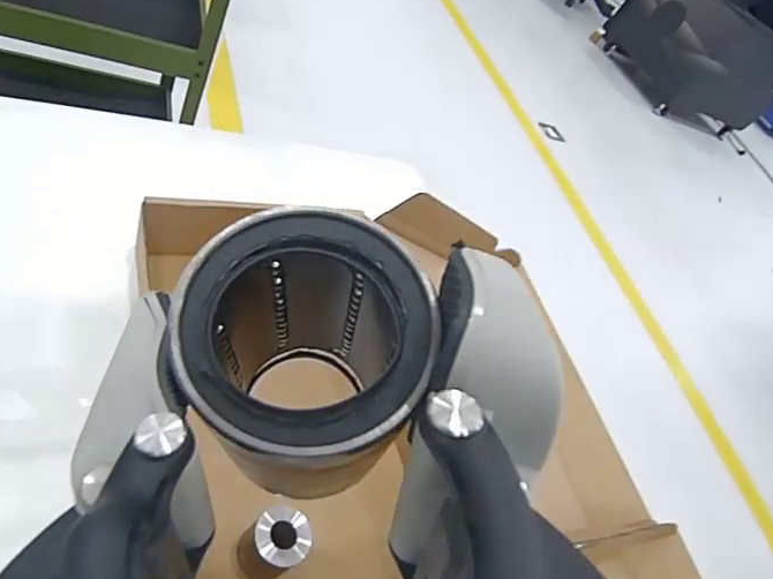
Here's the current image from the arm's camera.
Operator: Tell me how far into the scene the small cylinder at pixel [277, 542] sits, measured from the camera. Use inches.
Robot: Around 13.7 in.
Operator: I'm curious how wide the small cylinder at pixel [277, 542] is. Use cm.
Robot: Roughly 3.6 cm.
